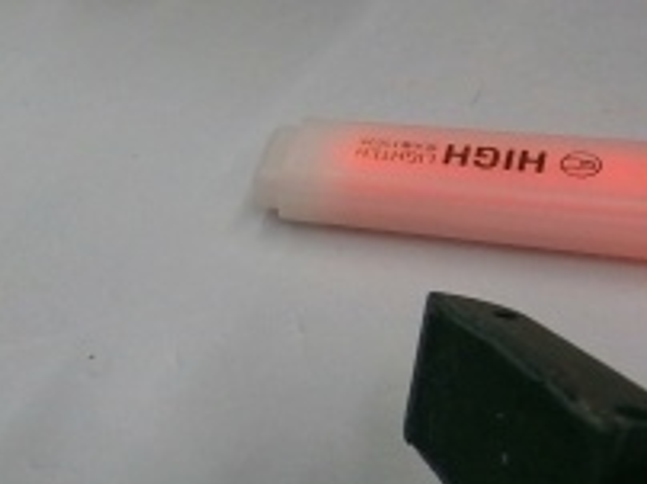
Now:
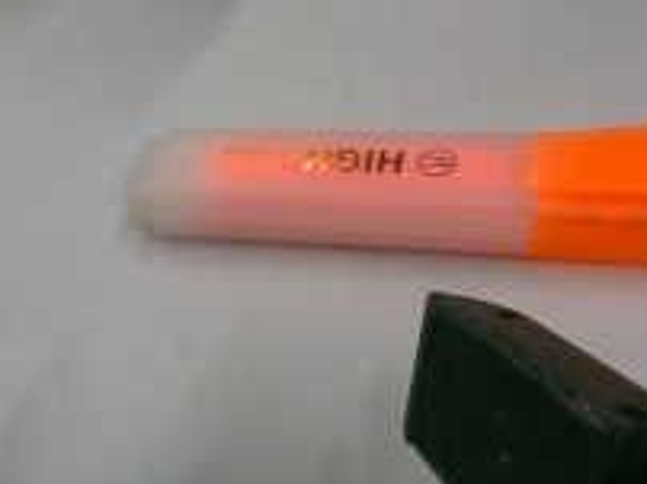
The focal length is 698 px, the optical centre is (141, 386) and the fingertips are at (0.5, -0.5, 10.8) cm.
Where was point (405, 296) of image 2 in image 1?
[538, 295]
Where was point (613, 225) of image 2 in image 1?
out of view
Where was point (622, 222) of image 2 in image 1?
out of view
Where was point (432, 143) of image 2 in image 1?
[576, 146]
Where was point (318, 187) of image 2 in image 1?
[455, 182]
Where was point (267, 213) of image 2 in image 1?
[400, 204]
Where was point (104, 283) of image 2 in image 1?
[223, 264]
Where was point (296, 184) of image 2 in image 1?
[432, 178]
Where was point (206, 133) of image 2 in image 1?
[340, 124]
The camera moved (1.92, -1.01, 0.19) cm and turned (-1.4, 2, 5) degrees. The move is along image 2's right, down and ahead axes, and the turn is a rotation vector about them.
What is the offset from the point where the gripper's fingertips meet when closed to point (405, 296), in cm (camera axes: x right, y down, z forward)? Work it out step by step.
In image 1: (538, 295)
Lens distortion: small
Without the rotation = (538, 295) rotated by (1.4, -2, -5) degrees = (498, 247)
Disparity in x = 498 − 405 = 93 px
Pixels from centre = 498 − 141 = 357 px
Depth = (focal length × move right − pixels from centre × move ahead) ÷ disparity = (698 × 1.92 − 357 × 0.19) ÷ 93 = (1340.16 − 67.83) ÷ 93 = 1272.33 ÷ 93 = 13.7 cm
Right of the camera = (x − centre x) × depth ÷ focal length = (405 − 141) × 13.7 ÷ 698 = 5.2 cm
Down from the camera = (y − centre y) × depth ÷ focal length = (296 − 386) × 13.7 ÷ 698 = -1.8 cm
Offset = (right, down, depth) − fingertips = (5.2, -1.8, 13.7) − (0.5, -0.5, 10.8) = (4.7, -1.3, 2.9) cm
Between the fingers? no
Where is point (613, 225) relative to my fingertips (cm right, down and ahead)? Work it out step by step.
In image 1: out of view, so can't triangulate
Estimated depth ≈ 12.2 cm
Right of the camera = (x − centre x) × depth ÷ focal length = (613 − 141) × 12.2 ÷ 698 = 8.2 cm
Down from the camera = (y − centre y) × depth ÷ focal length = (225 − 386) × 12.2 ÷ 698 = -2.8 cm
Offset = (right, down, depth) − fingertips = (8.2, -2.8, 12.2) − (0.5, -0.5, 10.8) = (7.7, -2.3, 1.4) cm
Between the fingers? no
